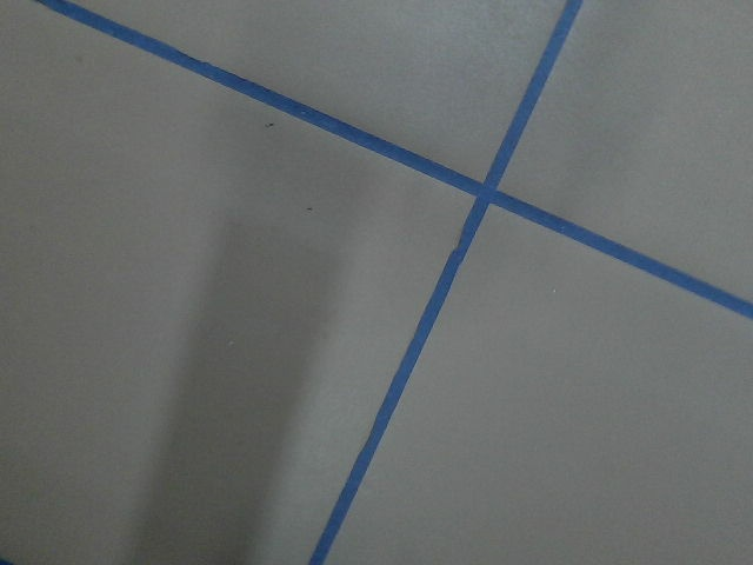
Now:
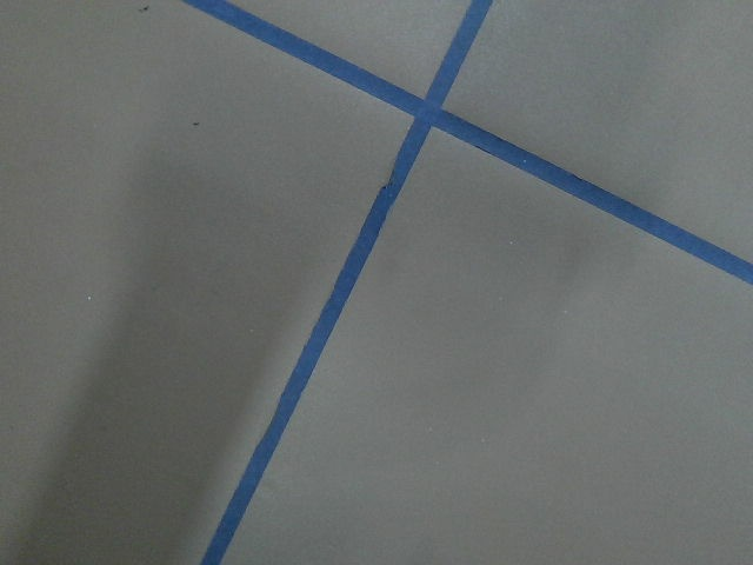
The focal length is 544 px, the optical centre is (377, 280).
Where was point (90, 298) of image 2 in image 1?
[230, 342]
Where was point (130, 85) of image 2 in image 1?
[259, 181]
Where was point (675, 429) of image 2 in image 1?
[691, 434]
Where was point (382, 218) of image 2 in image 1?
[453, 275]
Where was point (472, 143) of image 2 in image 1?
[521, 215]
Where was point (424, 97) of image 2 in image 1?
[482, 182]
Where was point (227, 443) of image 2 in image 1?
[336, 452]
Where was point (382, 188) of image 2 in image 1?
[452, 252]
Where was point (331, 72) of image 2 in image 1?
[411, 166]
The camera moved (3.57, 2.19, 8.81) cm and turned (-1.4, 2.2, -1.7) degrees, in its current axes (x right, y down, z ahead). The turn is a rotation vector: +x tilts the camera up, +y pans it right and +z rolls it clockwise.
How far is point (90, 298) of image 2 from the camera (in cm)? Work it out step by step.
Match in image 1: (230, 342)
Lens distortion: small
Corrected for the turn = (230, 342) rotated by (1.4, -2.2, 1.7) degrees = (206, 324)
Disparity in x = 206 - 90 = 116 px
Pixels from centre = 206 - 377 = -171 px
Depth = (focal length · move right - pixels from centre · move ahead) / disparity = (544 · 3.57 - (-171) · 8.81) / 116 = (1942.08 - (-1506.51)) / 116 = 3448.59 / 116 = 29.7 cm
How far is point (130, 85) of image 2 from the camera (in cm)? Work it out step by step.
Match in image 1: (259, 181)
Lens distortion: small
Corrected for the turn = (259, 181) rotated by (1.4, -2.2, 1.7) degrees = (240, 162)
Disparity in x = 240 - 130 = 110 px
Pixels from centre = 240 - 377 = -137 px
Depth = (focal length · move right - pixels from centre · move ahead) / disparity = (544 · 3.57 - (-137) · 8.81) / 110 = (1942.08 - (-1206.97)) / 110 = 3149.05 / 110 = 28.6 cm
